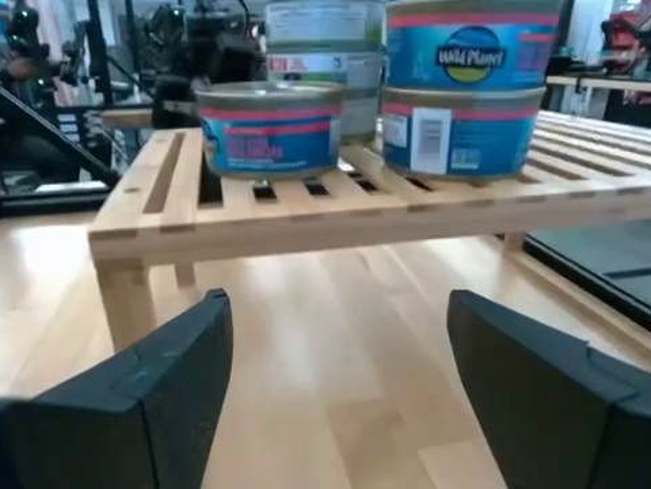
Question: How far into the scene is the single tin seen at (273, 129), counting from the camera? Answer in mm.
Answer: approximately 229 mm

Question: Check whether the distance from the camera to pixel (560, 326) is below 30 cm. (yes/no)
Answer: no

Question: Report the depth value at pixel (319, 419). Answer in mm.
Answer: approximately 292 mm

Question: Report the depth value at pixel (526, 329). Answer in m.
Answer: approximately 0.085 m

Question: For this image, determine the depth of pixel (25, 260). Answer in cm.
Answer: approximately 50.5 cm

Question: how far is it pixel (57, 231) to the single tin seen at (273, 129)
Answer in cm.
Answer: approximately 51.0 cm

